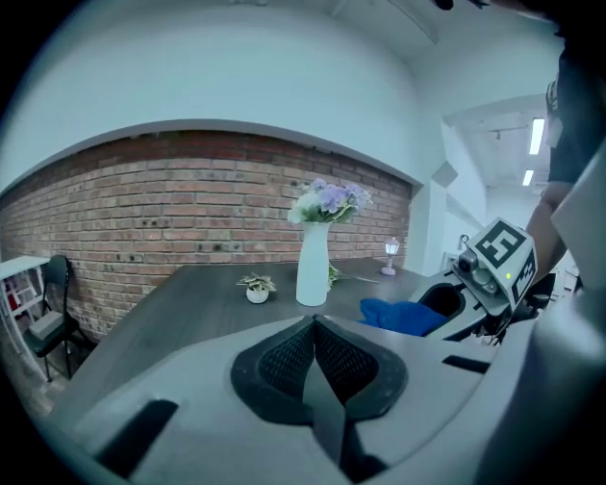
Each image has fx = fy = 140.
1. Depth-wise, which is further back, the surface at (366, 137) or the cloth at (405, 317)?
the surface at (366, 137)
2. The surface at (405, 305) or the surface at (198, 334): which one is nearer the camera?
the surface at (405, 305)
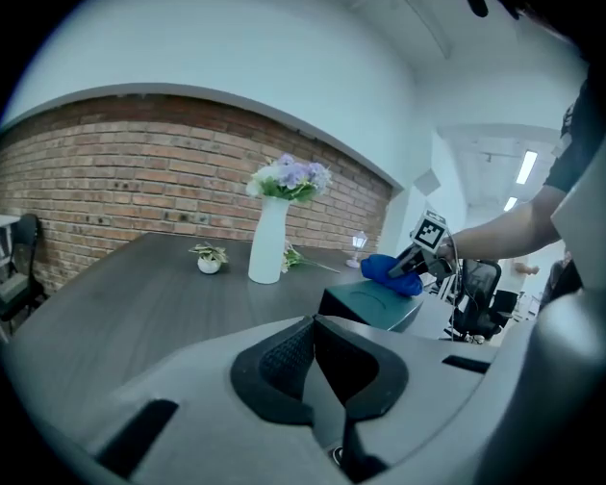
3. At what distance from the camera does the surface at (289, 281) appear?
43.9 cm
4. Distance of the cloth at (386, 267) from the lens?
36.1 cm
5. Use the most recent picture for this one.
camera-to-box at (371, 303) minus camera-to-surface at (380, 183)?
-86.0 cm
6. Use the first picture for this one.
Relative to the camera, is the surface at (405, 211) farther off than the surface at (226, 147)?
yes
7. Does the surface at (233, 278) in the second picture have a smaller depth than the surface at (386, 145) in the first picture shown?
yes
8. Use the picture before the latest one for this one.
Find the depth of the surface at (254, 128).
56.7 cm
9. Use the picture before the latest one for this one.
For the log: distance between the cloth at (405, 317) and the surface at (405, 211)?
133.2 cm
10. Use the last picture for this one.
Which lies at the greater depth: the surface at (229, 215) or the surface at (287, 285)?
the surface at (229, 215)
